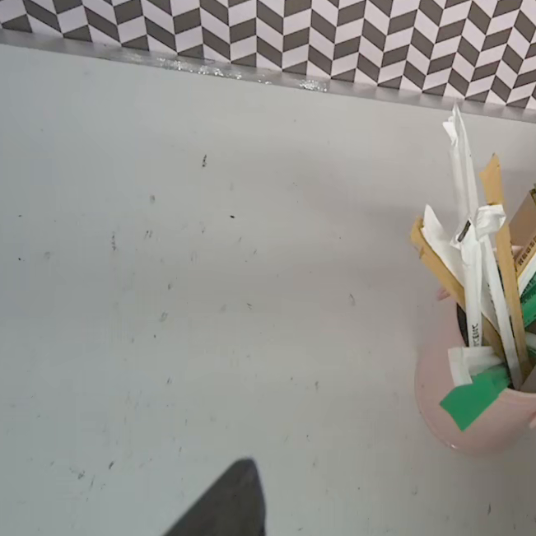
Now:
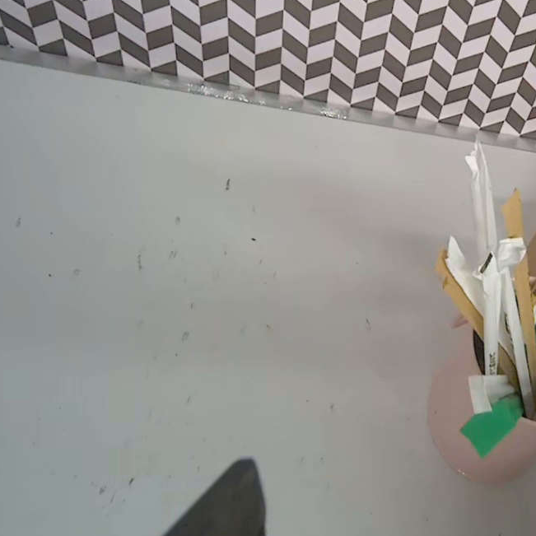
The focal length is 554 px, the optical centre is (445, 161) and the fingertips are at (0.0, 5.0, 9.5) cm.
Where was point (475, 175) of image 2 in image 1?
[454, 142]
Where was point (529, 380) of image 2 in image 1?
[516, 351]
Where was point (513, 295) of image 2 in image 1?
[495, 264]
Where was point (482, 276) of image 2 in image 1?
[461, 245]
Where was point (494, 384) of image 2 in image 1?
[477, 356]
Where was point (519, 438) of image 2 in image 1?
[504, 409]
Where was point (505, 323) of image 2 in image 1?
[487, 294]
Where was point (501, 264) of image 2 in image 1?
[480, 232]
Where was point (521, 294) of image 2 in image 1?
[504, 263]
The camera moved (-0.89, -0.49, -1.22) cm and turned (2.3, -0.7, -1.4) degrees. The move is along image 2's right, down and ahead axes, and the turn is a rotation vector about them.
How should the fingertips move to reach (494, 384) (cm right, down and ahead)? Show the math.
Match in image 1: (477, 356)
Lens distortion: small
Corrected for the turn = (477, 356) rotated by (-2.3, 0.7, 1.4) degrees = (479, 382)
Disparity in x = 479 − 494 = -15 px
Pixels from centre = 479 − 445 = 34 px
Depth = (focal length × move right − pixels from centre × move ahead) / disparity = (554 × (-0.89) − 34 × (-1.22)) / (-15) = (-493.06 − (-41.48)) / (-15) = -451.58 / (-15) = 30.1 cm
Right of the camera ≈ 2.6 cm
Down from the camera ≈ 11.3 cm
From the fingertips = (right, down, depth) − fingertips = (2.6, 11.3, 30.1) − (0.0, 5.0, 9.5) = (2.6, 6.3, 20.6) cm
Between the fingers? no
